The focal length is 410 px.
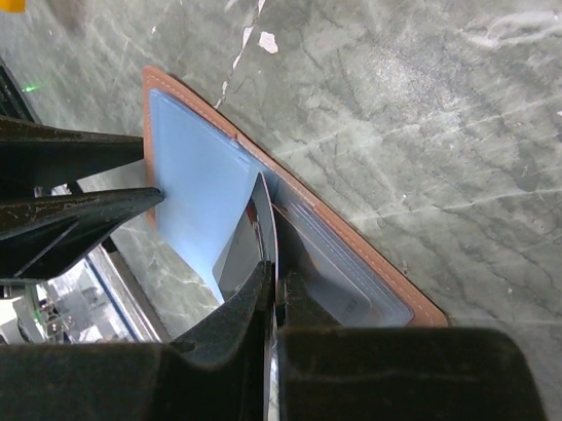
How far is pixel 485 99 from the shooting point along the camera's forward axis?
3.58 inches

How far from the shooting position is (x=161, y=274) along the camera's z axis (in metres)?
0.287

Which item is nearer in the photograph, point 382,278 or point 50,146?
point 382,278

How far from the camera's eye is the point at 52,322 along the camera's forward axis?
2.532 feet

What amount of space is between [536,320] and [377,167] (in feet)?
0.193

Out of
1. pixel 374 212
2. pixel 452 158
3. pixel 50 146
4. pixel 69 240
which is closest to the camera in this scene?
pixel 452 158

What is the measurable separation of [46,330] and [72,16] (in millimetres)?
732

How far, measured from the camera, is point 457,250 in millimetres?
110

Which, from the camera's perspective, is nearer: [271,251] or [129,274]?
[271,251]

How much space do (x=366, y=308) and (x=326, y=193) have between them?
0.043 meters

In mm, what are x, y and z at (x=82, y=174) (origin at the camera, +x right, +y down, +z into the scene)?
(-108, -20, 224)

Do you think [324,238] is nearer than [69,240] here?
Yes

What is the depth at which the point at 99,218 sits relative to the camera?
0.207m

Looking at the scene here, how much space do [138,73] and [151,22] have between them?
3.3 cm

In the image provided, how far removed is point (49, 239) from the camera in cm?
20.1

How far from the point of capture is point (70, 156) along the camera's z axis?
0.664ft

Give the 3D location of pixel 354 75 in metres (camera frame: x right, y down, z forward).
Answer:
(0.021, -0.038, 0.114)

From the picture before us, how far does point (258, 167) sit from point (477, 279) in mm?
87

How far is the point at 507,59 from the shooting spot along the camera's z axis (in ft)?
0.279

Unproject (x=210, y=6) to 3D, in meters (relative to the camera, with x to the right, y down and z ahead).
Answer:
(-0.025, -0.074, 0.148)

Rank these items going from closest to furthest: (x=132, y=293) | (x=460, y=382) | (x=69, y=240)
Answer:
(x=460, y=382), (x=69, y=240), (x=132, y=293)

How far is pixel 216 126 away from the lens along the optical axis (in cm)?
17.0

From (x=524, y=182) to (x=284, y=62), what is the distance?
8.0 centimetres
